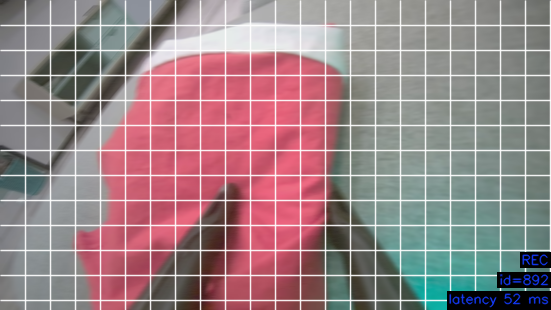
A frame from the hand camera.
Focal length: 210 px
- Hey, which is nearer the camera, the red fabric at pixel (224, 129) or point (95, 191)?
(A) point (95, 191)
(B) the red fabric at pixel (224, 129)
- B
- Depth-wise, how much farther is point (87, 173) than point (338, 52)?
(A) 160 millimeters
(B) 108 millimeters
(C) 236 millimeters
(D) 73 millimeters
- A
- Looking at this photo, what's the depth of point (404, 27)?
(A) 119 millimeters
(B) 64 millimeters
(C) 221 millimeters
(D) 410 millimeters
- A
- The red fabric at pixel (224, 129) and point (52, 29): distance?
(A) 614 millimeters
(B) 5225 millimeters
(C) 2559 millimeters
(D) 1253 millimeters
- C
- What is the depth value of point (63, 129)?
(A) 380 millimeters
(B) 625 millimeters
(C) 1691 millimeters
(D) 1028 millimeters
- C
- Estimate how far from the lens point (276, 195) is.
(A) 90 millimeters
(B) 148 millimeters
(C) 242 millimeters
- A
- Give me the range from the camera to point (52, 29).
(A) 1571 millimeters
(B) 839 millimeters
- A
